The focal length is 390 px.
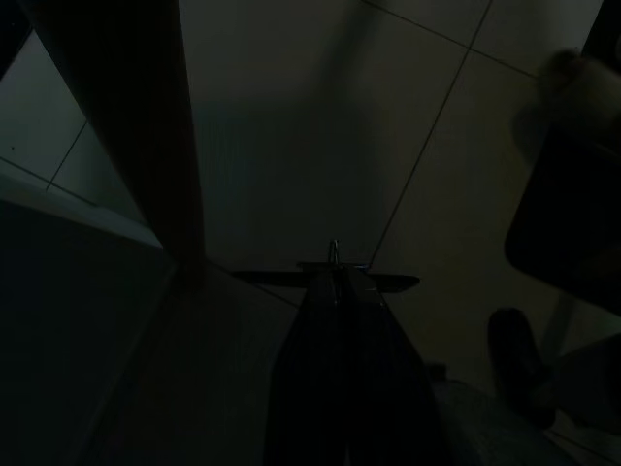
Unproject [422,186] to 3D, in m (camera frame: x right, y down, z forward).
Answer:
(0.196, -0.083, 0.680)

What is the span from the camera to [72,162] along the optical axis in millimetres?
704

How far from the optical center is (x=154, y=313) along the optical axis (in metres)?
0.631

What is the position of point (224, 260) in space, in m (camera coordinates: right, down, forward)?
(-0.147, 0.046, 0.660)

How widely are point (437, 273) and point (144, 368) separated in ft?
1.678

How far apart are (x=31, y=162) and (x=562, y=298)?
97.8 cm

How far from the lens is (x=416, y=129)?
2.288ft

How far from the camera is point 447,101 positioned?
2.327ft

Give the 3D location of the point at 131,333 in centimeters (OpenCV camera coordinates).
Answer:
(-26.6, 14.8, 57.1)

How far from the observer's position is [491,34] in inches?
28.91

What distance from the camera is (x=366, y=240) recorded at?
0.666m

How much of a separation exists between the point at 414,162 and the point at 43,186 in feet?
2.205

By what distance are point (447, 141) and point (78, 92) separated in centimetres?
64.5

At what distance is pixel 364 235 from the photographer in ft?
2.187

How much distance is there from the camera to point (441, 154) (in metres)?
0.691

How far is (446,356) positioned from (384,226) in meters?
0.240

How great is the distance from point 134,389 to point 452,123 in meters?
0.712

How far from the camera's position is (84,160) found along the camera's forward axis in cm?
70.5
